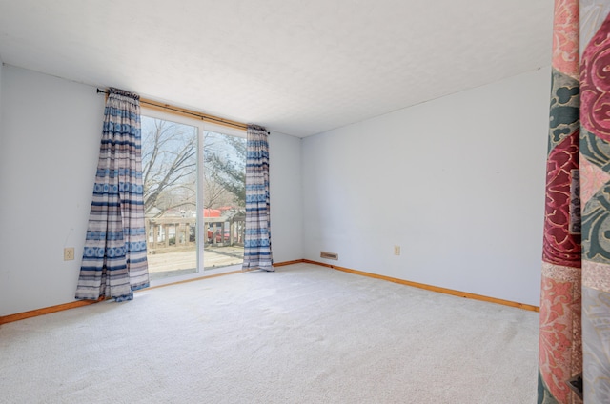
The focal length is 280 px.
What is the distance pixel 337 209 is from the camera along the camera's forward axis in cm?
425

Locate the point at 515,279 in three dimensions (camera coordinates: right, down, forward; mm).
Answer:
(1976, 730, 2605)

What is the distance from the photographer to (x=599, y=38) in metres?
0.35

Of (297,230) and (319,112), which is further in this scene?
(297,230)

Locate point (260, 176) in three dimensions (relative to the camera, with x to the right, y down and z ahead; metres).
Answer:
(-0.66, -0.37, 4.11)

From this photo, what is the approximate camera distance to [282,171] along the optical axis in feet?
15.0

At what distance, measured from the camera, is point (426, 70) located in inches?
100

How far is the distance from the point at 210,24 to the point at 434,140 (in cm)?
255

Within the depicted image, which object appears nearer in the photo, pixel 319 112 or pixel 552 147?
pixel 552 147

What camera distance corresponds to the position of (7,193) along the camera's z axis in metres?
2.38

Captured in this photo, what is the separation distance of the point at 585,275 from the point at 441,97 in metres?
3.26

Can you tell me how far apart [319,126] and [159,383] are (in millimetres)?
3579

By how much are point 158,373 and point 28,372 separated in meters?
0.77

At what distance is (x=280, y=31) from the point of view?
6.57ft

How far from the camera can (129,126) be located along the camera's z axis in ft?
9.68

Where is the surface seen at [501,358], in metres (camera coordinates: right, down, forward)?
(1.22, 0.97, 1.72)

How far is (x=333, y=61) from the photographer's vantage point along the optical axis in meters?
2.38

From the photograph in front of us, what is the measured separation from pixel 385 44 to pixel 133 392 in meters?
2.77

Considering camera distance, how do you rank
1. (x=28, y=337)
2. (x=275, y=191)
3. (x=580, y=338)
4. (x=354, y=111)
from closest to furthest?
(x=580, y=338) → (x=28, y=337) → (x=354, y=111) → (x=275, y=191)

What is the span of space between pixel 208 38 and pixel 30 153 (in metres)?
1.96

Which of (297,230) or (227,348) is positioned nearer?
(227,348)

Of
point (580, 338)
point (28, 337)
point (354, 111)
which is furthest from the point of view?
point (354, 111)

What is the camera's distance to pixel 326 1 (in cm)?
172
